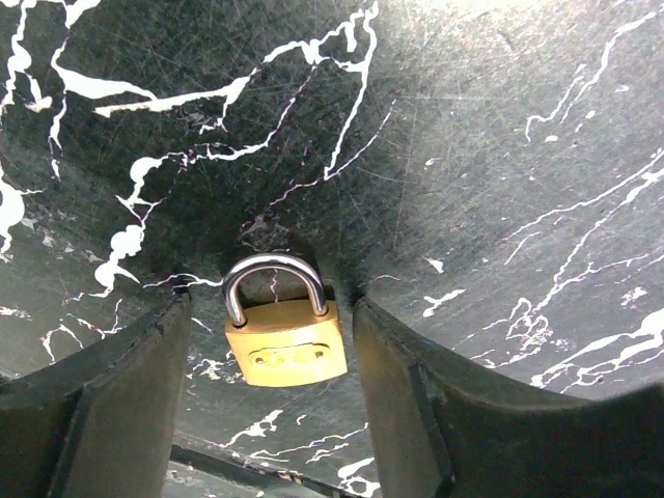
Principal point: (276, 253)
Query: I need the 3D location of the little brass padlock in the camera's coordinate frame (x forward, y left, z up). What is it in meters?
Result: 0.142, -0.002, -0.026
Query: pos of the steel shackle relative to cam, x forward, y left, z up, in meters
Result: 0.134, 0.002, -0.002
